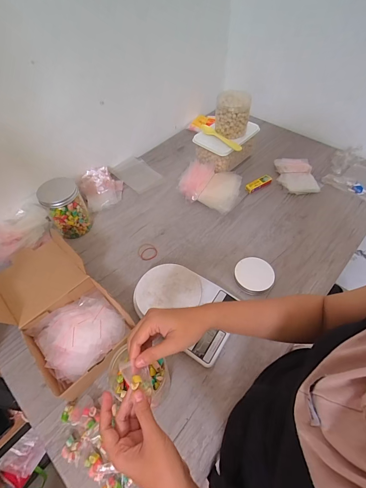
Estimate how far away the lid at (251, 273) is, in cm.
59.7
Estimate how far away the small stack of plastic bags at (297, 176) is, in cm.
78.3
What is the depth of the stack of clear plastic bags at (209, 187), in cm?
75.0
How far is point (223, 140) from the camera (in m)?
0.76
